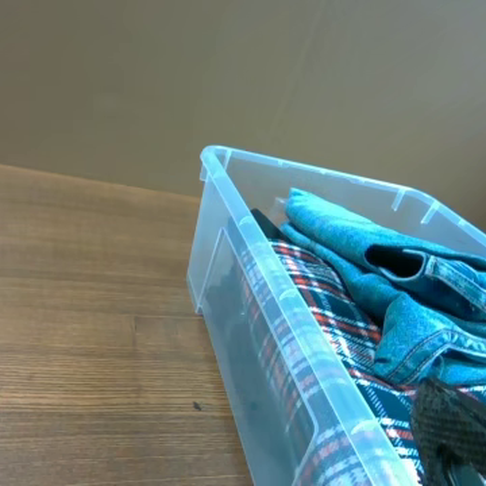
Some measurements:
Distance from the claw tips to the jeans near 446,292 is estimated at 0.22 meters.
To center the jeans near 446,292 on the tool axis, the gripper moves 0.15 meters right and 0.07 meters down.
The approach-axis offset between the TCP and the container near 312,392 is 0.07 meters.
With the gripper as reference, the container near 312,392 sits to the right.
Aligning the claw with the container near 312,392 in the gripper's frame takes 0.05 meters right and 0.07 meters down.
